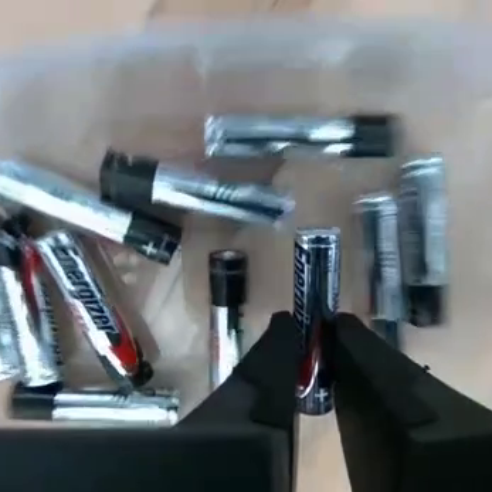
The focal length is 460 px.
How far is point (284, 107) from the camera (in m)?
0.134
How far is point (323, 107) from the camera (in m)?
0.135
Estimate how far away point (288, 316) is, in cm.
10.4
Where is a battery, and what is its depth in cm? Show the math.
Location: (318, 241)
Opposite edges: (316, 228), (316, 414)
Apparent size = 414 − 228 = 186 px
Real size ≈ 4.1 cm
Distance = focal length × real size / apparent size = 460 × 4.1 / 186 = 10.1 cm
